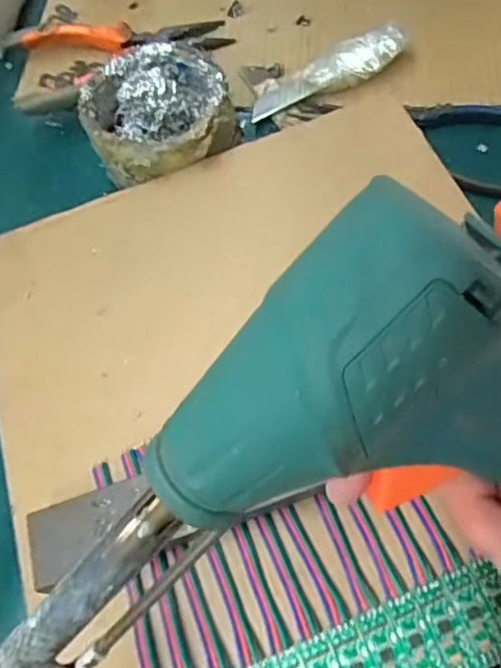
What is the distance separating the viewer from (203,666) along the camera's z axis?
0.804ft

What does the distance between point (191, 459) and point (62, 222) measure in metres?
0.242

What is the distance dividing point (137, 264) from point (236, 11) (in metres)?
0.242

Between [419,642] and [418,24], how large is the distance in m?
0.384

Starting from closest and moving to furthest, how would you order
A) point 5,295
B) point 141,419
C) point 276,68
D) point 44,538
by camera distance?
point 44,538 → point 141,419 → point 5,295 → point 276,68

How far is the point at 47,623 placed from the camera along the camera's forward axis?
0.169 m

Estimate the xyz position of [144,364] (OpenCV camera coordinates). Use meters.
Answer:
(-0.051, 0.014, 0.305)

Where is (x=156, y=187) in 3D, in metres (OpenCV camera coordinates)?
(-0.053, -0.084, 0.345)

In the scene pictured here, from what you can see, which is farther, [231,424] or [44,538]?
[44,538]

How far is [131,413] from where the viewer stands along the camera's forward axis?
293mm

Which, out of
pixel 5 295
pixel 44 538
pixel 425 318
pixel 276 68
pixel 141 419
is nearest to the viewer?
pixel 425 318

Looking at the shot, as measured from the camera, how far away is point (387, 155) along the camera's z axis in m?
0.331

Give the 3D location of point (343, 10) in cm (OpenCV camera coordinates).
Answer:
(6.9, -24.0, 43.2)

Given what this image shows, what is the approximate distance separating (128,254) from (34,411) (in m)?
0.092

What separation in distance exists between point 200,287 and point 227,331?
30mm

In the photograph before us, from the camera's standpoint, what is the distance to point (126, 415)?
0.961ft

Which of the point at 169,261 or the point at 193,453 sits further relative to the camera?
the point at 169,261

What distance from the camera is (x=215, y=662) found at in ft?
0.805

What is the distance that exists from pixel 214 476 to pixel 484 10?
41.2 centimetres

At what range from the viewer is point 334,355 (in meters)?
0.119

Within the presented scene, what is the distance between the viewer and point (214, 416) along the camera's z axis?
135 millimetres

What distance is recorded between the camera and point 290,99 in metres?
0.395

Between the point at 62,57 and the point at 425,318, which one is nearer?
the point at 425,318
